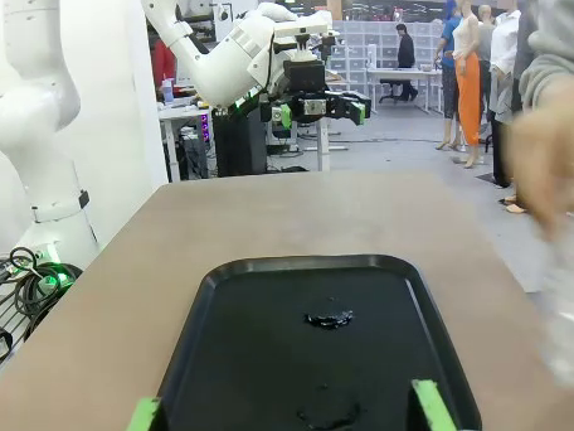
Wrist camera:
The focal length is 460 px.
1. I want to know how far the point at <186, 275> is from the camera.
around 57.7 centimetres
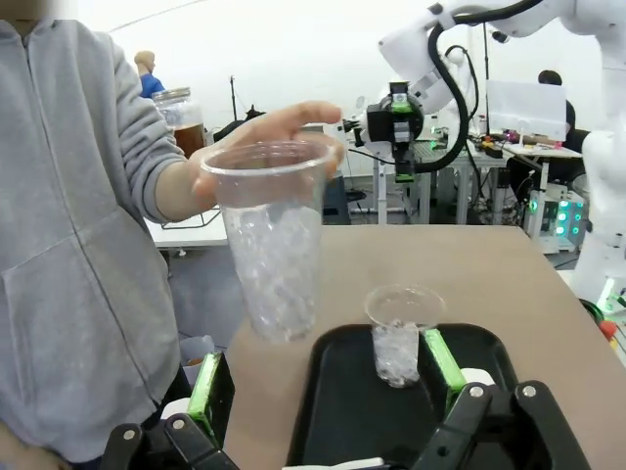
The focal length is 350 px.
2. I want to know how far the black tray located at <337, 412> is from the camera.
around 37.9 centimetres
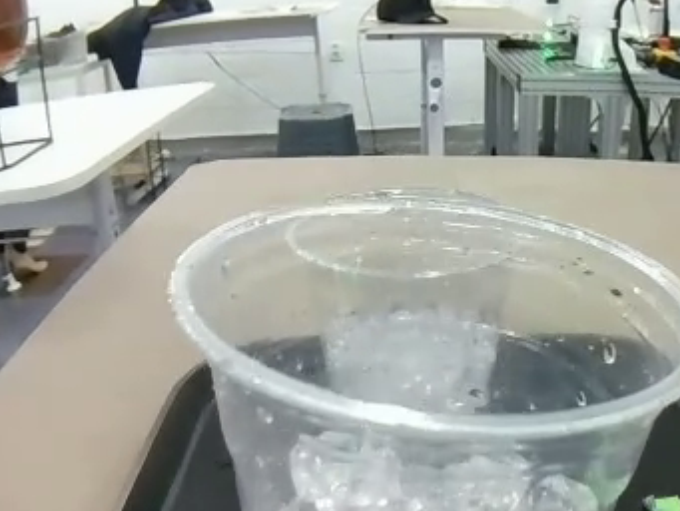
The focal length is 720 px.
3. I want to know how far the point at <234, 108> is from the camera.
around 380.0 centimetres
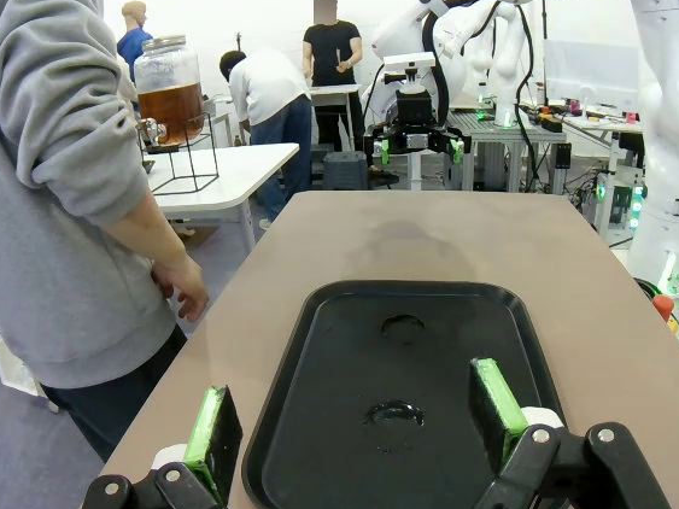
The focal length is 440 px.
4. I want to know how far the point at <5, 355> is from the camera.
around 145.5 centimetres
